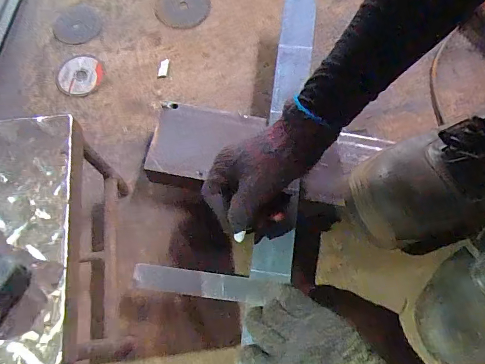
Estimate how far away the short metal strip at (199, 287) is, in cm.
41.2
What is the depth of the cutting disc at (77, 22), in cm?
61.1
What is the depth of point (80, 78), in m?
0.568
